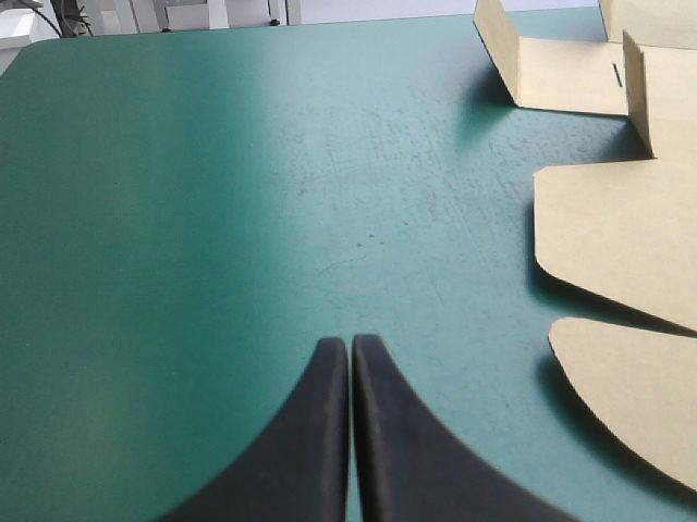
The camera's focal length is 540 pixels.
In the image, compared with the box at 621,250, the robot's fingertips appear lower.
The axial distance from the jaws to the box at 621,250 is 26 cm.
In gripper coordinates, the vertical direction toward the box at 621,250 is down.
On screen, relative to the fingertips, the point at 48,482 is lower.
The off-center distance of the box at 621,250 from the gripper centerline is 20 cm to the right.
